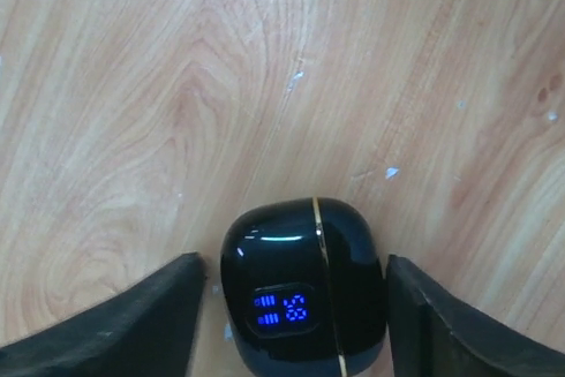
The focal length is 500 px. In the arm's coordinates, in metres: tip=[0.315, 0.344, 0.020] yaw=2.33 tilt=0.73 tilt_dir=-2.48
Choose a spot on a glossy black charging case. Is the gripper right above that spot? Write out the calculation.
Glossy black charging case: at (301, 265)
Spot straight below the gripper: (288, 270)
Gap right in the image ≈ 0.003 m
Gap up in the image ≈ 0.006 m
Image right, in the arm's axes = (cos(yaw), sin(yaw)) = (cos(2.33), sin(2.33)) = (-0.688, 0.725)
Image up, in the arm's axes = (-sin(yaw), cos(yaw)) = (-0.725, -0.688)
Move = gap right × image right + gap up × image up = 0.003 × (-0.688, 0.725) + 0.006 × (-0.725, -0.688) = (-0.006, -0.002) m
New position = tip + move = (0.315, 0.344) + (-0.006, -0.002) = (0.309, 0.342) m
Distance to move = √((-0.006)² + (-0.002)²) = 0.006 m
Lined up (within 0.02 m)? 0.006 < 0.02, so yes
